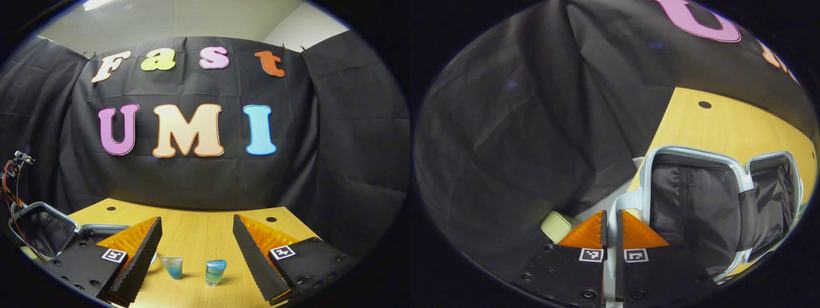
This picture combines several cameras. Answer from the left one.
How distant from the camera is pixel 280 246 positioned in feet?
0.248

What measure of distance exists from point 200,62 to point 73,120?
1.055 m

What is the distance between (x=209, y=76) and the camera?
787 mm

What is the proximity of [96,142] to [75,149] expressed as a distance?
24.5 cm

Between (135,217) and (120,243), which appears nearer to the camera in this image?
(120,243)

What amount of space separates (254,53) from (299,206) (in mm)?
1264

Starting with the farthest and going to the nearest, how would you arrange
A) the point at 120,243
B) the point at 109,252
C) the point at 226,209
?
the point at 226,209 > the point at 120,243 > the point at 109,252

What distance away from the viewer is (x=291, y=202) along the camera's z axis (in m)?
0.748

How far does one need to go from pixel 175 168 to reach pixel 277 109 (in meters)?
0.712

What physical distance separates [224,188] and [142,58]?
3.790 feet

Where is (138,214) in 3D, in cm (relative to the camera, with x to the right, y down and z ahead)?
(-34.5, 35.9, 65.0)

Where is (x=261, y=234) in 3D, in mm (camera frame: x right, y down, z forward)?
(49, 76, 98)

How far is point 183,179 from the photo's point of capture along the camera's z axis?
73.9 cm

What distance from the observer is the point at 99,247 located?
59 millimetres

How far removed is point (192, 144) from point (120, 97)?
592mm

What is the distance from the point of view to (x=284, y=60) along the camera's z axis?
81.5 centimetres

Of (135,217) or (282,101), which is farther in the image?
(282,101)

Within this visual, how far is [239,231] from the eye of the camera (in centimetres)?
12.6

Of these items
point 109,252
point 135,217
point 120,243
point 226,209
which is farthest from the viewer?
point 226,209

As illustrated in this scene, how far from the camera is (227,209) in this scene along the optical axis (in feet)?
2.438

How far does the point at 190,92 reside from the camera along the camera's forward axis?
0.772 meters

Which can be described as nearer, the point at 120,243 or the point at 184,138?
the point at 120,243

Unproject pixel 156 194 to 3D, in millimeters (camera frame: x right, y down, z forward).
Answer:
(-267, 257, 753)
